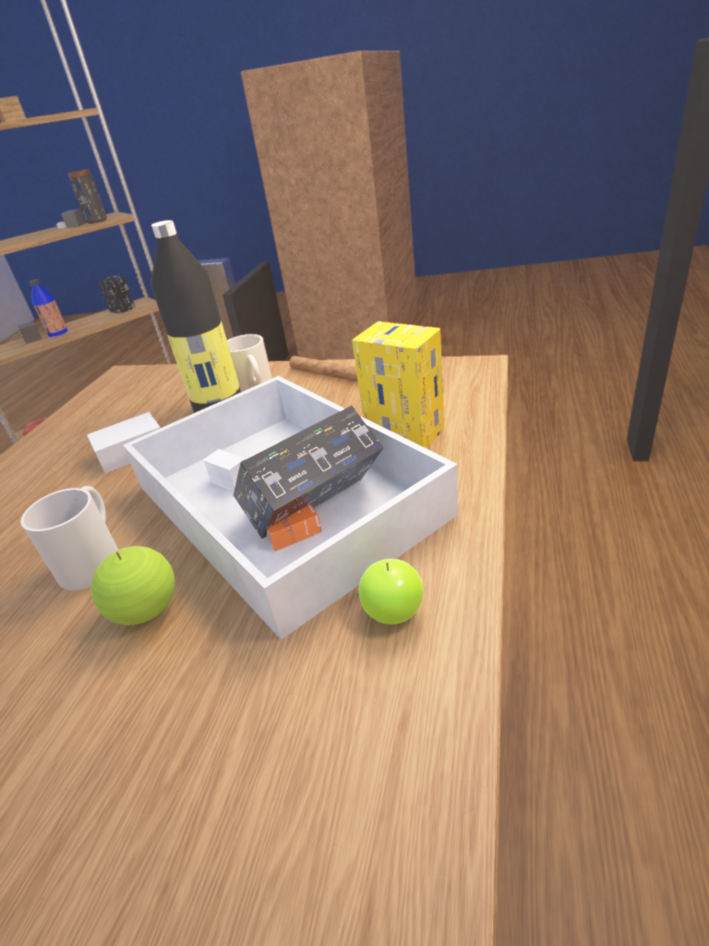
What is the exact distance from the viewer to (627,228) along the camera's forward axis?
147.46 inches

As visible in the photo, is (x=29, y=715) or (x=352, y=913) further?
(x=29, y=715)

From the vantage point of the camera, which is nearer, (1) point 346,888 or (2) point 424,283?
(1) point 346,888

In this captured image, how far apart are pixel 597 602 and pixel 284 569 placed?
4.055 ft

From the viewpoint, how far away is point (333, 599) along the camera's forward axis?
0.588 meters

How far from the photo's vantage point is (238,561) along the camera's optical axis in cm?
55.1

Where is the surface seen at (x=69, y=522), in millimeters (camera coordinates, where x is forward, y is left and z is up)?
(613, 312, -54)

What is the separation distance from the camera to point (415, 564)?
24.40 inches

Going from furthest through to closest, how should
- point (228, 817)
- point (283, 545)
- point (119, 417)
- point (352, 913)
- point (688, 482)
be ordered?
point (688, 482) > point (119, 417) > point (283, 545) > point (228, 817) > point (352, 913)

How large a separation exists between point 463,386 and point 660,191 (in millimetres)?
3615

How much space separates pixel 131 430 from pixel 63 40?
12.581 ft

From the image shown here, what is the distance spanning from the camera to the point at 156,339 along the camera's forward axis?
3.680 m

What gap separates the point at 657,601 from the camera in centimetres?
148.1

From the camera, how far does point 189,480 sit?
81.2 centimetres

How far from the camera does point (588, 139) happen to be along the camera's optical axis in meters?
3.469

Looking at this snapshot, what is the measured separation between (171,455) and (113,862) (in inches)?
20.48

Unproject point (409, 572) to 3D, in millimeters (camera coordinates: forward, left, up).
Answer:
(538, -53, -96)
